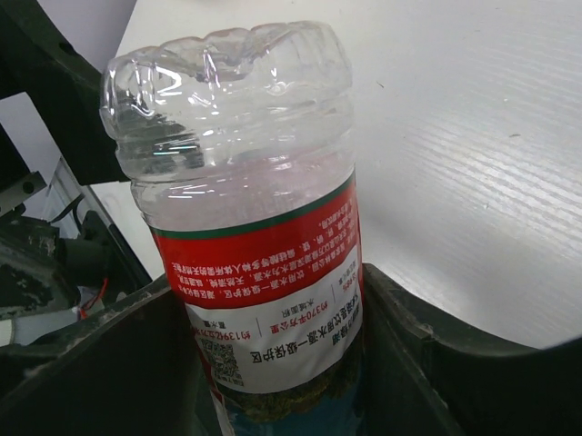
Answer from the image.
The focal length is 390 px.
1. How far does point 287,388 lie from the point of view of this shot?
9 cm
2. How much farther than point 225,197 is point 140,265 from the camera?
42 cm
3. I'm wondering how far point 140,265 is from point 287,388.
45 cm
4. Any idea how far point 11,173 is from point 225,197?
16 cm
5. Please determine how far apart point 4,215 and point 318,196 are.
17 cm
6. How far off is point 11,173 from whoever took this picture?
19 cm
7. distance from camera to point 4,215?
18 cm
